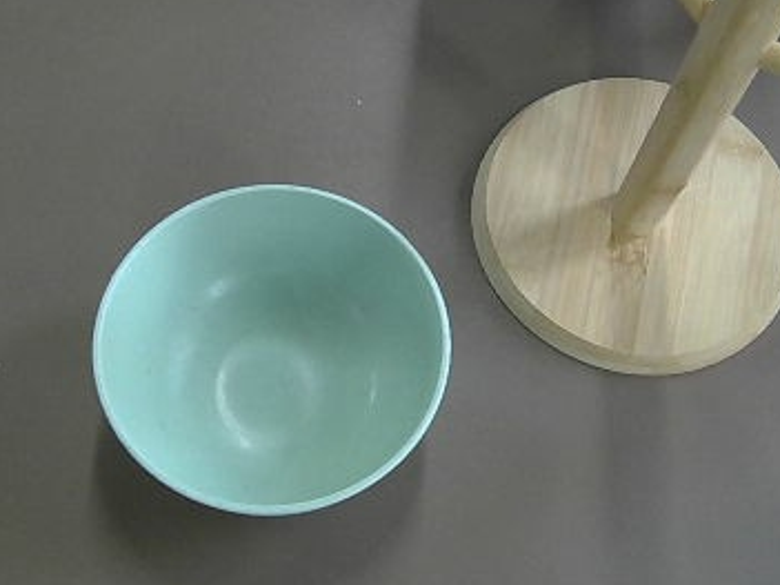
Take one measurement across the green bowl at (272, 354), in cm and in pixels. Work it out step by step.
Physical size ≈ 13.3 cm
Edge pixels: (94, 350), (450, 350)
Size in pixels = 450 − 94 = 356 px
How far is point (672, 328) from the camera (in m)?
0.448
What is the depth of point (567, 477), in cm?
43.1
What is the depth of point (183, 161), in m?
0.480
